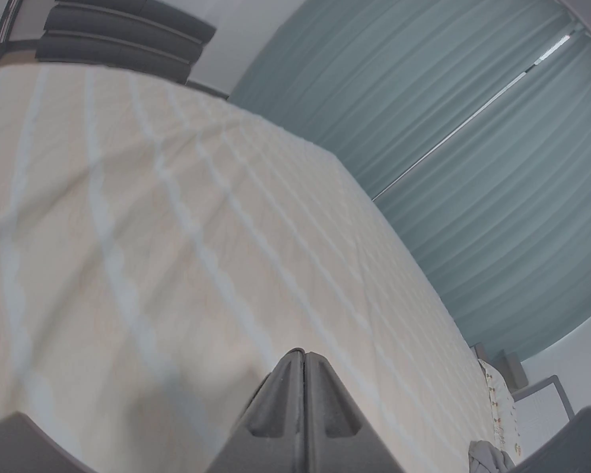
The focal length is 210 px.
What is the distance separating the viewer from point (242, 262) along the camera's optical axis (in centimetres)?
19.7

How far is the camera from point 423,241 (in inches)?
45.62

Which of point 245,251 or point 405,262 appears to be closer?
point 245,251

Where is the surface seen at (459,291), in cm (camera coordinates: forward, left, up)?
(107.3, -106.4, -34.3)

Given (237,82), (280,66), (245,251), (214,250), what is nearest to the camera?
(214,250)

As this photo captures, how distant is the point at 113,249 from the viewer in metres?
0.118

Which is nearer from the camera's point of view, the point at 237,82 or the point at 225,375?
the point at 225,375

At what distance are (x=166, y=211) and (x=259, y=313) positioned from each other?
0.410 ft

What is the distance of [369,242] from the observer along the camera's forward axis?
0.525 metres

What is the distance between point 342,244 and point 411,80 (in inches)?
52.36

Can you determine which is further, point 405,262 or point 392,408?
point 405,262

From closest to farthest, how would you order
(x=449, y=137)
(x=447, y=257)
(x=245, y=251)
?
(x=245, y=251) → (x=449, y=137) → (x=447, y=257)

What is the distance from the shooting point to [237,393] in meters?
0.116

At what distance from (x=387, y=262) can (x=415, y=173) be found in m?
0.886

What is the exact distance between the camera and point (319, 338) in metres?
0.199

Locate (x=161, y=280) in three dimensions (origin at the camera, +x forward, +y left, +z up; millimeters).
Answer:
(133, 98, -30)

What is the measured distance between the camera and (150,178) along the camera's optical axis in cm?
17.7

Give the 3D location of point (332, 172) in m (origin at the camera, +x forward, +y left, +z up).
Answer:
(0.741, -0.136, 0.239)

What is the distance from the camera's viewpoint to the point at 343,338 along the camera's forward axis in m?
0.223

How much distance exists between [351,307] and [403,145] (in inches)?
48.22

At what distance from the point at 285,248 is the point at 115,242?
18.1 centimetres

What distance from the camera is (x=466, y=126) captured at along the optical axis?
2.969ft

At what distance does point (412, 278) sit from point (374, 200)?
2.432ft
